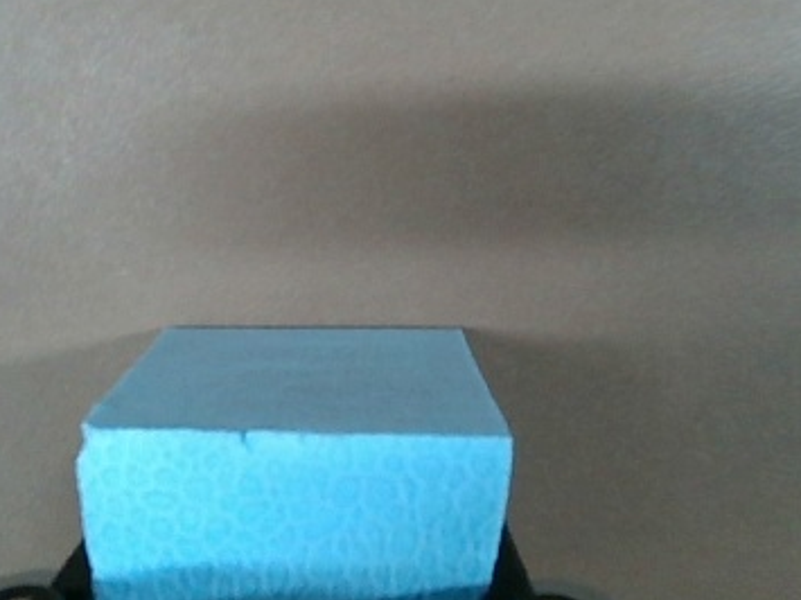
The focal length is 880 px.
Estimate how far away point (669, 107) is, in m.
0.173
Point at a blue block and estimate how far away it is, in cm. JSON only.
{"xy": [296, 486], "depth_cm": 11.9}
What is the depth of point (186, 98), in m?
0.170
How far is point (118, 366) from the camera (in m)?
0.175
